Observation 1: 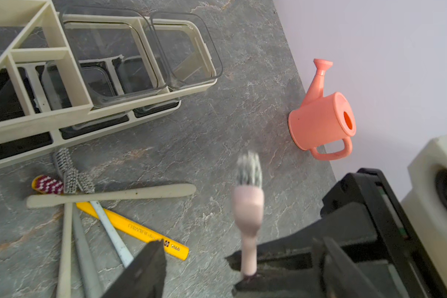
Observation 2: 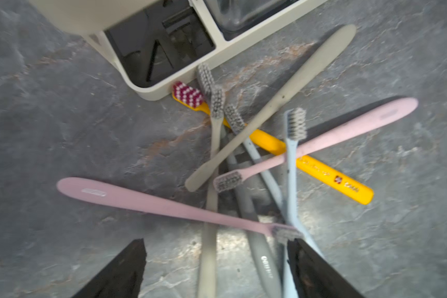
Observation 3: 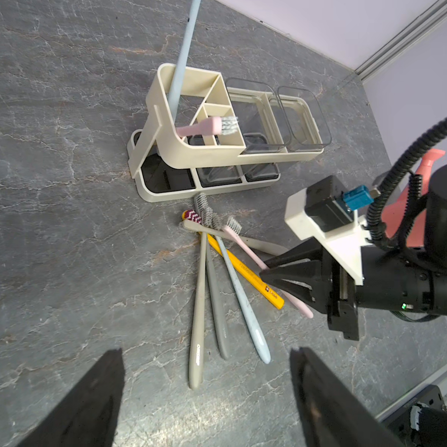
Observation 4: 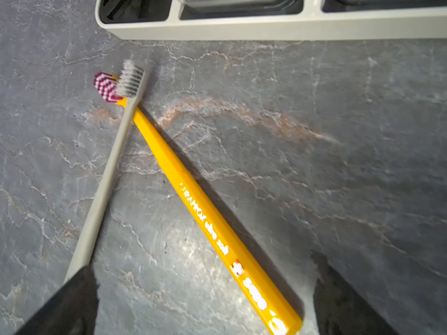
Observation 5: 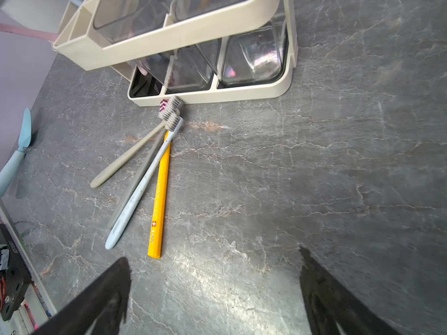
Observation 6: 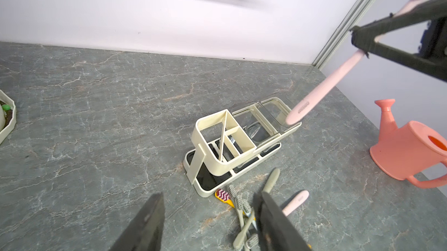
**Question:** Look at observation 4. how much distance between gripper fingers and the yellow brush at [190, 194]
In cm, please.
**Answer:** 6.0 cm

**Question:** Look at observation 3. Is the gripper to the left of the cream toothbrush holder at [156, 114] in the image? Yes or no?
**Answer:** no

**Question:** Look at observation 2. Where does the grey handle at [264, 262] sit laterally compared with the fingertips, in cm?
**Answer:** right 4.1 cm

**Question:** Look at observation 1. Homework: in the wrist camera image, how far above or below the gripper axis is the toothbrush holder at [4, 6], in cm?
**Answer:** up 7.3 cm

